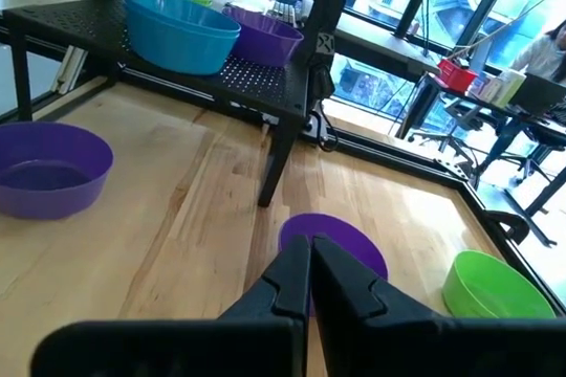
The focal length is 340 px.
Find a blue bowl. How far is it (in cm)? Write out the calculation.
Pixel: (186, 50)
Edges: (128, 31), (225, 58)
Size in the image = √((225 − 128)² + (58 − 31)²) = 101 px
Actual size ≈ 9.7 cm
Distance from the camera = focal length × actual size ÷ size in the image = 340 × 9.7 ÷ 101 = 32.7 cm
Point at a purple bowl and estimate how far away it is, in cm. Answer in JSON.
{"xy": [37, 163], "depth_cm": 36.2}
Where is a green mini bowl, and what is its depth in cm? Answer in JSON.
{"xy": [488, 292], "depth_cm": 43.6}
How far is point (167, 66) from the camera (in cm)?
34.2
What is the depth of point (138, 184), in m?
0.397
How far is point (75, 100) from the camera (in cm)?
49.1
